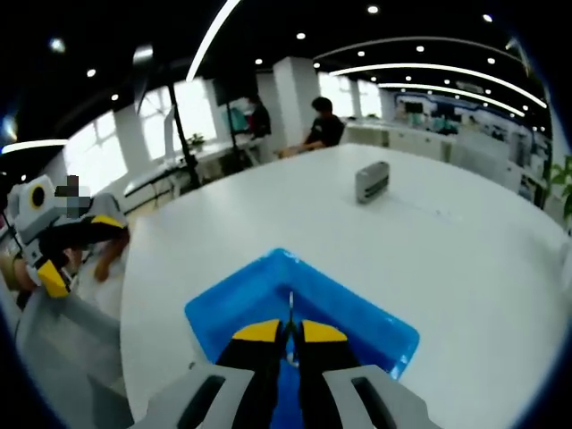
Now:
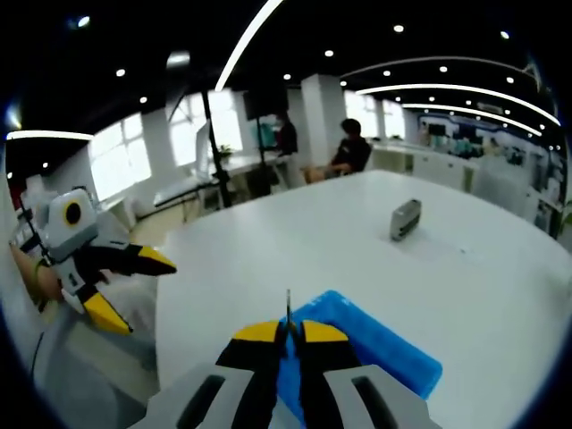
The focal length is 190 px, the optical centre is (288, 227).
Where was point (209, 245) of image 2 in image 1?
[177, 224]
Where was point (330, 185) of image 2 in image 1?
[300, 159]
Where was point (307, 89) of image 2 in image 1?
[280, 73]
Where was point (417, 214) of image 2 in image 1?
[385, 177]
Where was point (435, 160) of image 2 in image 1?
[412, 136]
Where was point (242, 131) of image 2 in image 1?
[215, 119]
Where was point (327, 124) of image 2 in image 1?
[301, 105]
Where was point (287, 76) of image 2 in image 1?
[258, 61]
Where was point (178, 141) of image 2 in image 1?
[150, 134]
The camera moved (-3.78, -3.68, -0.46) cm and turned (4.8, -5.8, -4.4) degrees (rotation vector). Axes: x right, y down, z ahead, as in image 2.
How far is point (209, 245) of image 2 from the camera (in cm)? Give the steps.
Same point in image 1: (177, 224)
Lens distortion: too large to triangulate
Depth ≈ 46.2 cm
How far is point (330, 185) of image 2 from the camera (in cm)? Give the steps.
Same point in image 1: (300, 159)
Lens distortion: small
With the camera's turn undone = (300, 159) rotated by (-4.8, 5.8, 4.4) degrees = (323, 178)
Shift in x = 323 − 330 = -7 px, too small to triangulate
Depth ≈ 79.8 cm
